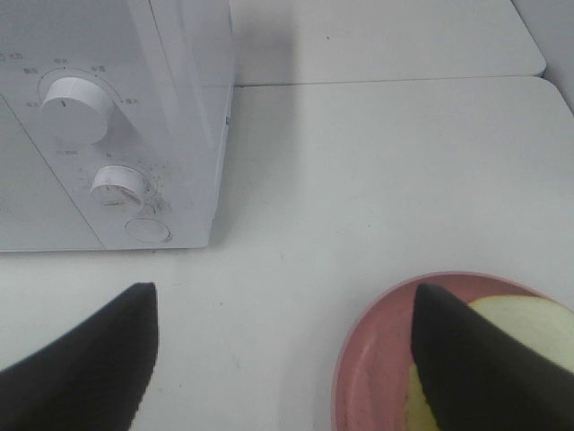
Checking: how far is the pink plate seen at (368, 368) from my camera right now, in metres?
0.334 m

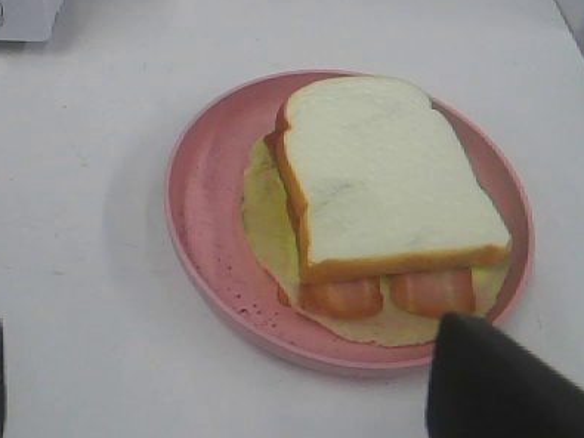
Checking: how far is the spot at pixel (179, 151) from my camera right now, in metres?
0.433 m

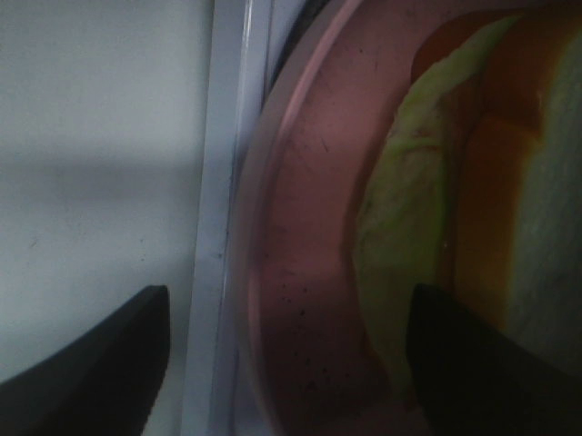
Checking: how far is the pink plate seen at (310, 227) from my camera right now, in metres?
0.149 m

